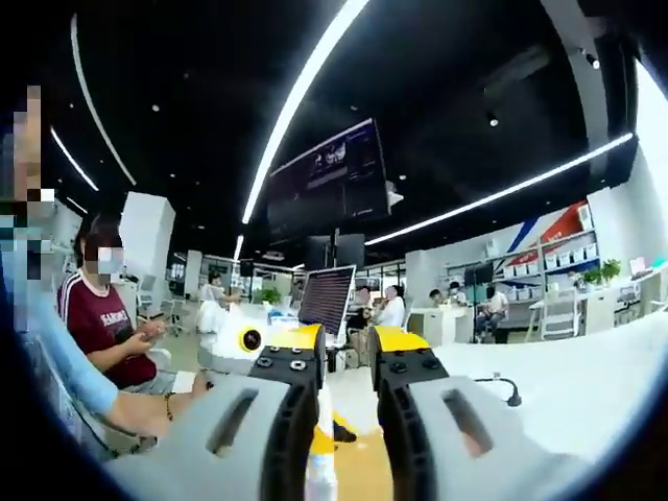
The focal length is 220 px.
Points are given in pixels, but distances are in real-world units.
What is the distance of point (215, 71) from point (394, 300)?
337.1cm

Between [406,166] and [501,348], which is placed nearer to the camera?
[501,348]

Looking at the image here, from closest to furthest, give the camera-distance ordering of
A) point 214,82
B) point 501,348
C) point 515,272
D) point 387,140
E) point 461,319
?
point 501,348
point 214,82
point 387,140
point 461,319
point 515,272

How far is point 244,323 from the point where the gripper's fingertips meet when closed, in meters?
0.129

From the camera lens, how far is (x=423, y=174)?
3274mm

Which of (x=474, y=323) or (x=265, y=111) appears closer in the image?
(x=265, y=111)

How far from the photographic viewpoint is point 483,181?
316.0 cm

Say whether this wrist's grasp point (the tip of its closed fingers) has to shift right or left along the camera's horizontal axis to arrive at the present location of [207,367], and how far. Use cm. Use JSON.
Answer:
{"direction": "left", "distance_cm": 13.9}

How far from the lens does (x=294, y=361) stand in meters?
0.066

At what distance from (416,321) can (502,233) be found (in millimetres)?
3152

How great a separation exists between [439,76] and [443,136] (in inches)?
35.76

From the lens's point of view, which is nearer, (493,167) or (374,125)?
(374,125)

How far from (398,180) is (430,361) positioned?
142.41 inches

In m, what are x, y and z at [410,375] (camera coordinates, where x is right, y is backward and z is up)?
(0.025, -0.066, -0.052)

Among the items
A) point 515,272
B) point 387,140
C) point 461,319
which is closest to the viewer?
point 387,140

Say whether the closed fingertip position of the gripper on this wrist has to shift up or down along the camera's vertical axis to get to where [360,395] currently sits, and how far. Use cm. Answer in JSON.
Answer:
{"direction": "down", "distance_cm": 35.8}

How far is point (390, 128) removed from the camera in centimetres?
248.4

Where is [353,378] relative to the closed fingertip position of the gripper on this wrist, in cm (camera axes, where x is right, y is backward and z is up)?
(1.9, -44.8, -39.6)

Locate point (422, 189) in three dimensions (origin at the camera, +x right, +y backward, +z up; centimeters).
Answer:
(137.1, -364.1, 75.1)

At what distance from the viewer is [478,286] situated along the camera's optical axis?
3343 mm

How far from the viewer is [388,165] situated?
3150 mm

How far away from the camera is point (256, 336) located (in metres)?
0.190

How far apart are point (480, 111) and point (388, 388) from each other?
287.6cm

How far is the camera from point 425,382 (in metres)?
0.058

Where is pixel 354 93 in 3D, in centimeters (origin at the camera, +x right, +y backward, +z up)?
(11.7, -203.8, 149.3)

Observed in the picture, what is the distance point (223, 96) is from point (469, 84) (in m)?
2.724

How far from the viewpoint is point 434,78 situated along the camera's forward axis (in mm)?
1723
